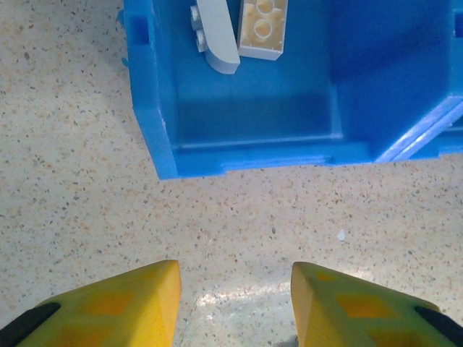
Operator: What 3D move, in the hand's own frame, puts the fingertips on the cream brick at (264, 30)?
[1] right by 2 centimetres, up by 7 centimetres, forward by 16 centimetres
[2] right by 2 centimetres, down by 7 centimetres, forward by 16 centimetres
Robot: 1
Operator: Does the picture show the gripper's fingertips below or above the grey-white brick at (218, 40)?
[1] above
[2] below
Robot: 2
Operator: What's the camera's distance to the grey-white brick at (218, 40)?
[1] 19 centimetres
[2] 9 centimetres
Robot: 1
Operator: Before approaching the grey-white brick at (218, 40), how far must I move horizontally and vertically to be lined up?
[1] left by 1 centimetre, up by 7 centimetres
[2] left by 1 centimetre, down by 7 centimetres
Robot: 1
